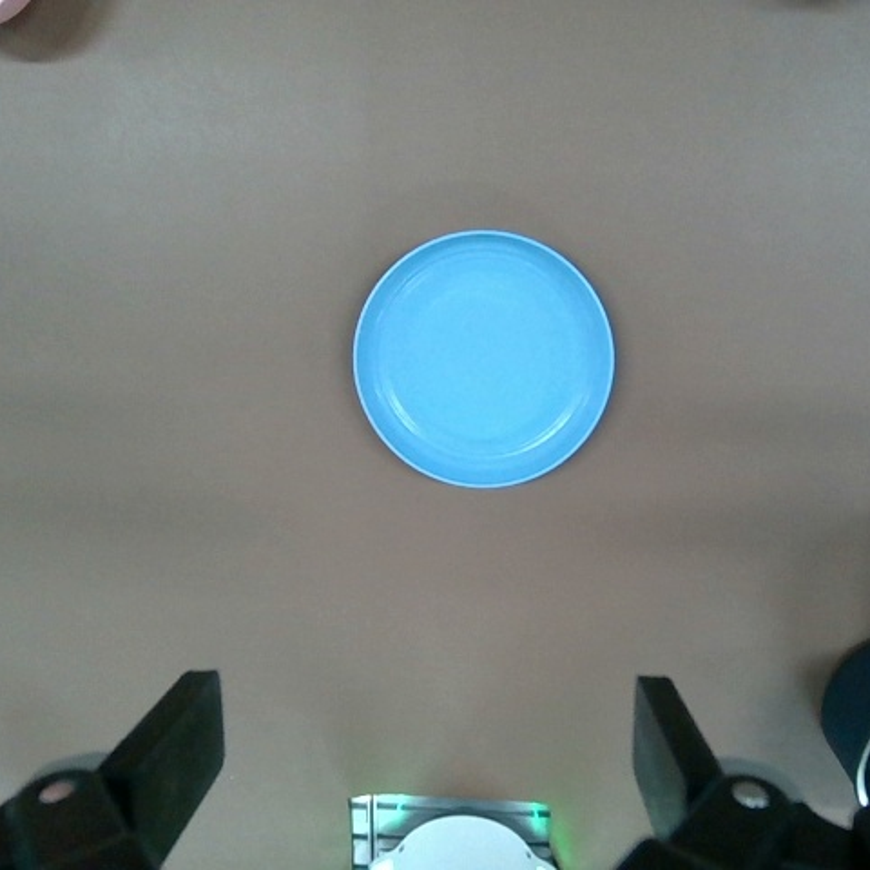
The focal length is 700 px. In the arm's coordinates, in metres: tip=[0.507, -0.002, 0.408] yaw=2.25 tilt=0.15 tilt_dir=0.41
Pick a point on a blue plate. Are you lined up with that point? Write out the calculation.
Blue plate: pixel (483, 361)
Where the gripper would land: (482, 380)
Offset right in the image ≈ 0.001 m
Offset up in the image ≈ 0.015 m
Image right, in the arm's axes = (cos(yaw), sin(yaw)) = (cos(2.25), sin(2.25)) = (-0.628, 0.778)
Image up, in the arm's axes = (-sin(yaw), cos(yaw)) = (-0.778, -0.628)
Move = offset right × image right + offset up × image up = 0.001 × (-0.628, 0.778) + 0.015 × (-0.778, -0.628) = (-0.012, -0.009) m
New position = tip + move = (0.507, -0.002) + (-0.012, -0.009) = (0.495, -0.011) m
Length of the move = √((-0.012)² + (-0.009)²) = 0.015 m
Lined up (within 0.02 m)? 0.015 < 0.02, so yes
